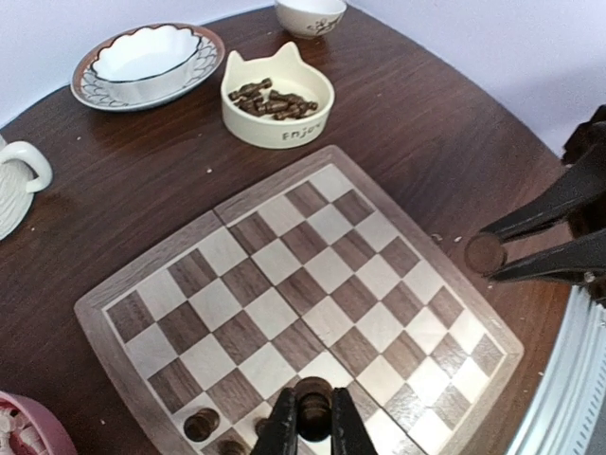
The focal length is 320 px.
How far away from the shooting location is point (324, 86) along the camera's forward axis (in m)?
0.351

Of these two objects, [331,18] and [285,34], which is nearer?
[331,18]

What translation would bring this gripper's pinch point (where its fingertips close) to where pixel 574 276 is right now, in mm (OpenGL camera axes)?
(134, 33, -32)

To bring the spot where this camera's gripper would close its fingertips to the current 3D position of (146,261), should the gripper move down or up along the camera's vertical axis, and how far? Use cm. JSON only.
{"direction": "up", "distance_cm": 3.4}

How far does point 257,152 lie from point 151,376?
239 mm

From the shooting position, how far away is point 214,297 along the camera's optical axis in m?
0.226

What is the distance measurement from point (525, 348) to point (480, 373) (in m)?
0.096

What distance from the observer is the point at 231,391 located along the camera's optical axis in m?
0.198

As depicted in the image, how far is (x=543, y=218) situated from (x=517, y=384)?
0.239 meters

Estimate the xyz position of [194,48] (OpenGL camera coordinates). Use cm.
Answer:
(-14.5, 23.3, -33.2)

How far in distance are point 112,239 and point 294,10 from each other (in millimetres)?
399

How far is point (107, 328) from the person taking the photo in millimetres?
198

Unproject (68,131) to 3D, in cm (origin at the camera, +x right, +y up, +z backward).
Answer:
(-29.9, 13.0, -30.0)

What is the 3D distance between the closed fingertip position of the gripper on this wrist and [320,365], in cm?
13.0

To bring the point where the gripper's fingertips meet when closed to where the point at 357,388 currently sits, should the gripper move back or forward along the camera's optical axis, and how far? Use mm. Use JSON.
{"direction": "forward", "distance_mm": 120}

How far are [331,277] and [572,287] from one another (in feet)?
1.149

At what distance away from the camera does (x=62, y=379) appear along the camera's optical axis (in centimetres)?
18.9

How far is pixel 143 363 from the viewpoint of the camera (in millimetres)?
193

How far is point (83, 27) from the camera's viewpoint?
12.23 inches

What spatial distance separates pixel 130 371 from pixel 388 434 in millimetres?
192

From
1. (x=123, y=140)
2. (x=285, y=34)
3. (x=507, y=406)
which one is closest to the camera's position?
(x=507, y=406)

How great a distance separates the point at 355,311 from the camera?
24.2 cm

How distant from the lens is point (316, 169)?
0.299m

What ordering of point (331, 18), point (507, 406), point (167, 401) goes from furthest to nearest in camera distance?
point (331, 18), point (507, 406), point (167, 401)

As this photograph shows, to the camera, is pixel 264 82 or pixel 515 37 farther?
pixel 515 37

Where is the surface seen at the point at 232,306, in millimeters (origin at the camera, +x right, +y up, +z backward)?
(-58, -51, -225)

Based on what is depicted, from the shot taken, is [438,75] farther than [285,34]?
Yes
